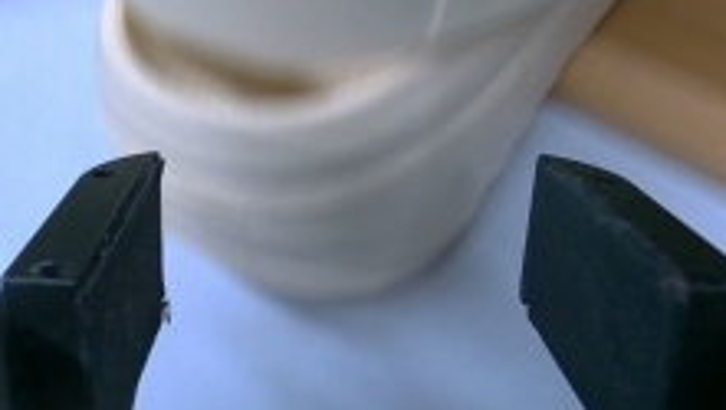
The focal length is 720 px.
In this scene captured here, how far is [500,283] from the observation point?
0.543 feet

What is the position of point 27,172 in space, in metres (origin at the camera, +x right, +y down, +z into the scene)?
(-0.092, -0.009, 0.185)

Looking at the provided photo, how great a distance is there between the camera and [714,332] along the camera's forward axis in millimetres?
74

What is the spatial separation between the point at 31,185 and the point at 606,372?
0.15 m

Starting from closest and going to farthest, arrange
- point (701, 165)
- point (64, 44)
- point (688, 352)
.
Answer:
point (688, 352)
point (701, 165)
point (64, 44)

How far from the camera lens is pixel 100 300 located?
7.0cm

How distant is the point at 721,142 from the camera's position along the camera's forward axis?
0.585 ft

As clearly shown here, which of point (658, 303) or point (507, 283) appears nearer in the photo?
point (658, 303)

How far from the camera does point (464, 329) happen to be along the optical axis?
16.1cm

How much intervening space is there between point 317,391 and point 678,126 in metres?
0.11

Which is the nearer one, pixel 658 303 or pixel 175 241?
pixel 658 303

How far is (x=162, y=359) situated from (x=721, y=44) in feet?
0.53

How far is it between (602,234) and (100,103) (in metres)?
0.15

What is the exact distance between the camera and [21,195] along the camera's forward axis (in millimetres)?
181

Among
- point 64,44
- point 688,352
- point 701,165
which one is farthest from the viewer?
point 64,44

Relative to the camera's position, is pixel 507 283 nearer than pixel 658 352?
No

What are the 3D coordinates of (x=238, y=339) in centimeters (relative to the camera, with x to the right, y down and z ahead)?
(-2.8, 3.0, 15.9)

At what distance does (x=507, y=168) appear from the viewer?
0.18 m

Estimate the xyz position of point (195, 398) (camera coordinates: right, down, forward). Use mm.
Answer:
(-36, 42, 153)

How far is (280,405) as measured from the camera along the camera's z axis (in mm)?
152

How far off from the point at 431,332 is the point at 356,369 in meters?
0.02

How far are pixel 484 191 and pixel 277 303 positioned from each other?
0.06 metres

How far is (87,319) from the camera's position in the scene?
0.219 ft
